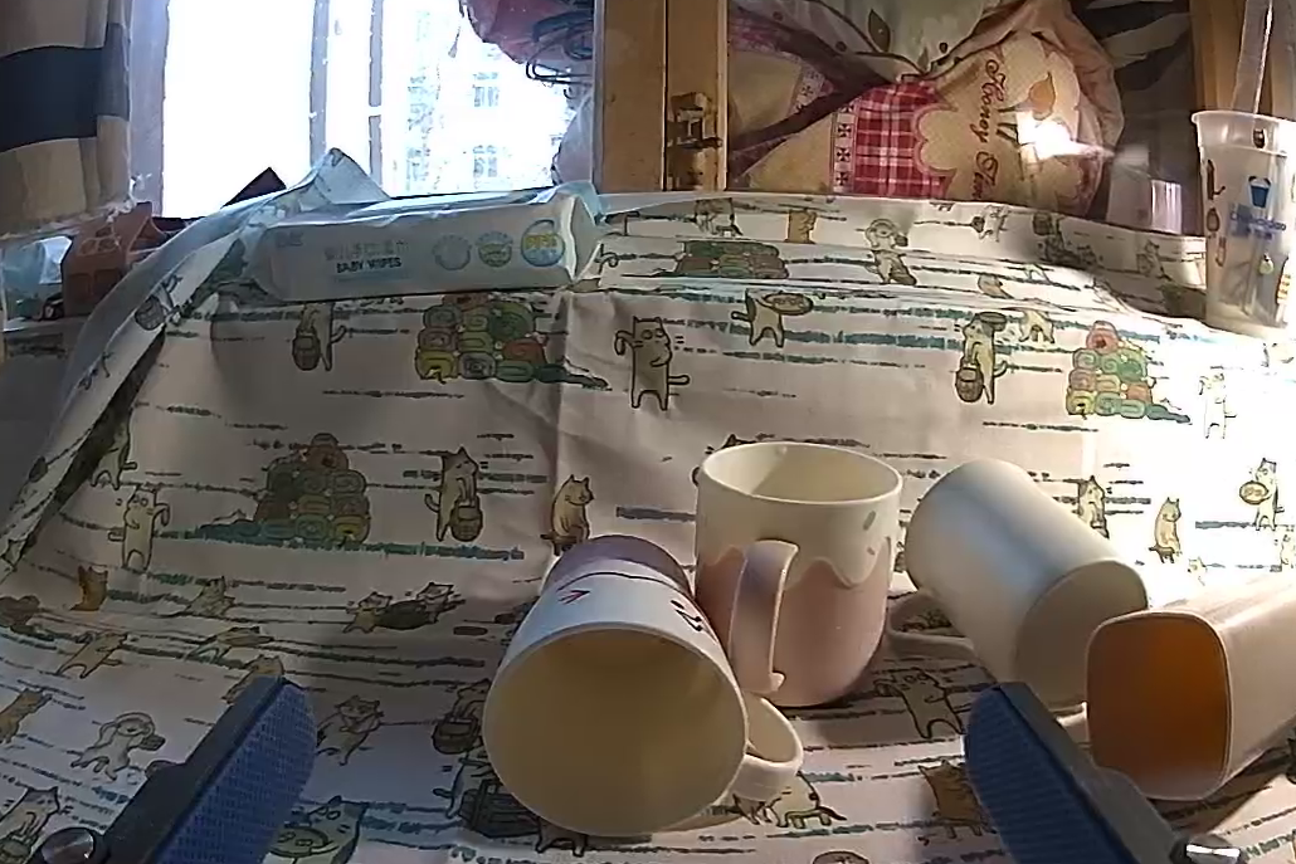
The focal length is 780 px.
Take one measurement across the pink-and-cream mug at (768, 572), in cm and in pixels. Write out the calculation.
True size ≈ 7.7 cm
Edges: (694, 569), (890, 579)
Size in the image = √((890 - 694)² + (579 - 569)²) = 196 px
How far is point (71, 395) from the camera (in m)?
0.38
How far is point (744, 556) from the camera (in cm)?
26.5
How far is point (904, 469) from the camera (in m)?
0.43
